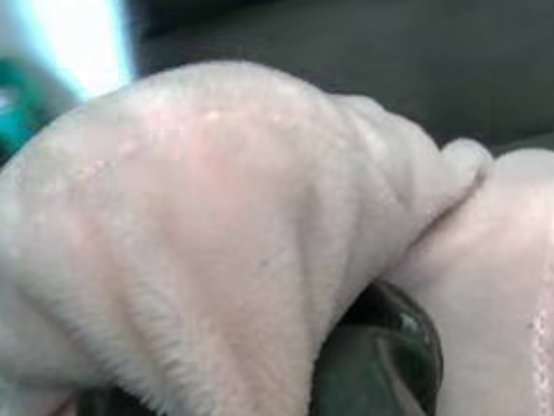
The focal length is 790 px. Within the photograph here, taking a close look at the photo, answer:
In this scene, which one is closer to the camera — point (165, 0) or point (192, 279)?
point (192, 279)

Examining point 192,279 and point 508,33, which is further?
point 508,33

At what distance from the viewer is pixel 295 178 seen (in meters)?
0.08

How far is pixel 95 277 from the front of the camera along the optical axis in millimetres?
68

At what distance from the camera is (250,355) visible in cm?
6.6

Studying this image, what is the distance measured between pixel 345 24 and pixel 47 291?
79.7 centimetres

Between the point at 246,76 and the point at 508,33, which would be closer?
the point at 246,76

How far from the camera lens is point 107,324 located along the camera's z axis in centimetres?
6.6

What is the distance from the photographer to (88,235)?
2.71 inches

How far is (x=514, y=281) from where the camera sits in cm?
11.5

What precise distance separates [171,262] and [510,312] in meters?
0.06

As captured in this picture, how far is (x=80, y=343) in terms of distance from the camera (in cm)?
6.9

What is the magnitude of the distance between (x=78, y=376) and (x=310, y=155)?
3.2cm

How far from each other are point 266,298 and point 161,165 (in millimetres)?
16

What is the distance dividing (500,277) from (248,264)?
56 millimetres

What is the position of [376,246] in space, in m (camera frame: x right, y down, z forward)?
(0.011, 0.005, 0.095)

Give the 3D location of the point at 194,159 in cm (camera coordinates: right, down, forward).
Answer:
(-0.8, -0.4, 7.3)

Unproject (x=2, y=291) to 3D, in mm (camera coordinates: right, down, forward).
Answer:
(-27, 8, 73)

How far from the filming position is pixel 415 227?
11.0 centimetres

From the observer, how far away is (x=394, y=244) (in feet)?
0.34
